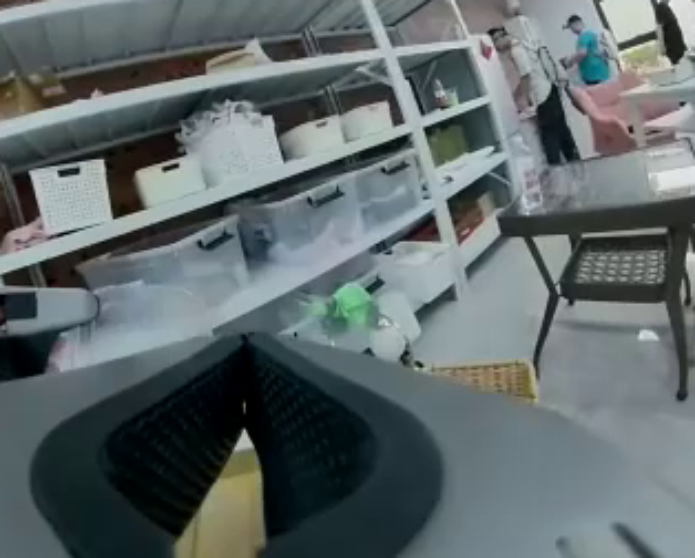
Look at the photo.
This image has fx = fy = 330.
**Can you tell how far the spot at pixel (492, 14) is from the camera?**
3.58 metres.

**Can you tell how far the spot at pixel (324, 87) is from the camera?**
1.89 metres.

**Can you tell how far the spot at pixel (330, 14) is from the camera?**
1.69 metres.

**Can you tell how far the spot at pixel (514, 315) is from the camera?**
1.69 metres.

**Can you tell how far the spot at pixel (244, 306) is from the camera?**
1.20 metres.

